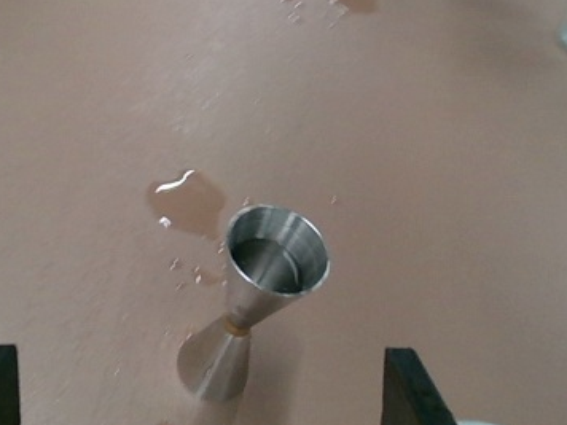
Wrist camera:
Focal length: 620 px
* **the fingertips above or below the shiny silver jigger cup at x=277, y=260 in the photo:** Below.
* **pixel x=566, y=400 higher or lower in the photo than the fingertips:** Lower.
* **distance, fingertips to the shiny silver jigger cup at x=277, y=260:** 14 cm.
